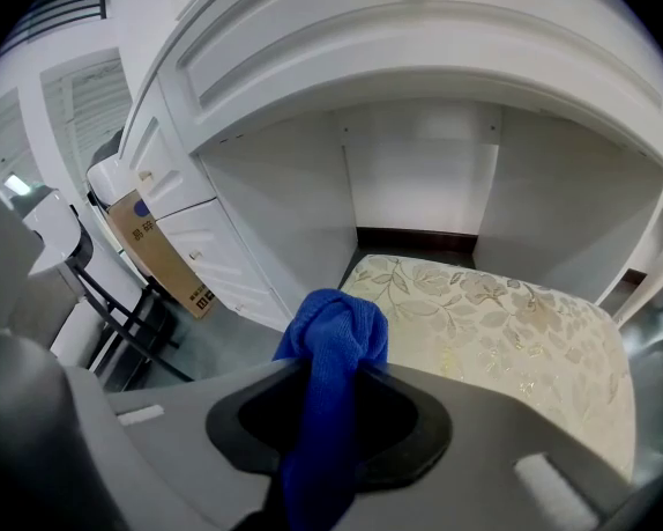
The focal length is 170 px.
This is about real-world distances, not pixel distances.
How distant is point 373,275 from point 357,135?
629 millimetres

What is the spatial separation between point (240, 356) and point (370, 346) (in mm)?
642

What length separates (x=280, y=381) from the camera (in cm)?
6.9

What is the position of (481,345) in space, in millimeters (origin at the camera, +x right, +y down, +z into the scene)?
(102, 54, 90)

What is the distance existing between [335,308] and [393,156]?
0.666m

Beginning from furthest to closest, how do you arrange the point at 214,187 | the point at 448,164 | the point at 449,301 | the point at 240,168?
1. the point at 448,164
2. the point at 240,168
3. the point at 214,187
4. the point at 449,301

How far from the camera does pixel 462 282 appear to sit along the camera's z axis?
13.0cm

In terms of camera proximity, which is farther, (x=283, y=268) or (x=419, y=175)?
(x=419, y=175)

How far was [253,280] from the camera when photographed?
0.352m

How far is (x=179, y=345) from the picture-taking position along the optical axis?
638mm

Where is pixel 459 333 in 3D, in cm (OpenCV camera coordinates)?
(9.0, 4.8, 10.1)

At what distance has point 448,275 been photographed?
140mm

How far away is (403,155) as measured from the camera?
54.6 centimetres

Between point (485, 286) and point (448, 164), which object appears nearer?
point (485, 286)

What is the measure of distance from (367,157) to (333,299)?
2.207 feet

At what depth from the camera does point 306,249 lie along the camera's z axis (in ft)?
1.537

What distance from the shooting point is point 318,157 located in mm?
460

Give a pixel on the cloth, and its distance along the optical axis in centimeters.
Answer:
(332, 341), 9.2 centimeters
